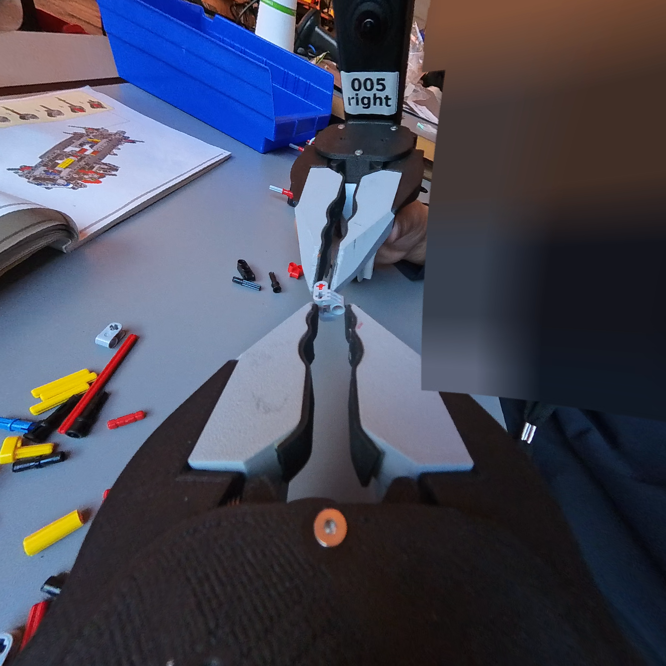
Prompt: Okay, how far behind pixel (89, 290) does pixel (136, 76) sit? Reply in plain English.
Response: Close to 238 mm.

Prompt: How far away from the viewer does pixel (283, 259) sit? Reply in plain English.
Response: About 281 mm.

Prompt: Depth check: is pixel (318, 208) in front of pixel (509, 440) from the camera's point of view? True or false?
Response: false

